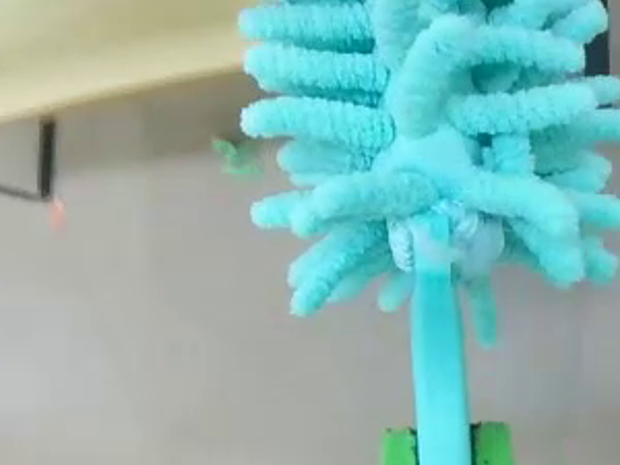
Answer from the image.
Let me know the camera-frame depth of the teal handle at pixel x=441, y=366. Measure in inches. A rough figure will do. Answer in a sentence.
Measured from the camera, the teal handle at pixel x=441, y=366 is 5 inches away.

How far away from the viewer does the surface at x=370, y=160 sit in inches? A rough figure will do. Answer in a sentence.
In camera coordinates, the surface at x=370, y=160 has a depth of 5 inches.

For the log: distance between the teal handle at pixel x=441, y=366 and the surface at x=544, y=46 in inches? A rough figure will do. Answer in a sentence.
Taking depth into account, the teal handle at pixel x=441, y=366 and the surface at x=544, y=46 are 2 inches apart.

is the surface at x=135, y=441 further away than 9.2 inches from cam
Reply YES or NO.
YES

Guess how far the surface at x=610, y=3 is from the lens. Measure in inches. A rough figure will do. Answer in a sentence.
The surface at x=610, y=3 has a depth from the camera of 16 inches.

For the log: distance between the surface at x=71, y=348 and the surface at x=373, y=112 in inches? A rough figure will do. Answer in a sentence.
Measured in 3D, the distance from the surface at x=71, y=348 to the surface at x=373, y=112 is 20 inches.

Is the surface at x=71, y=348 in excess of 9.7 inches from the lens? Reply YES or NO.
YES

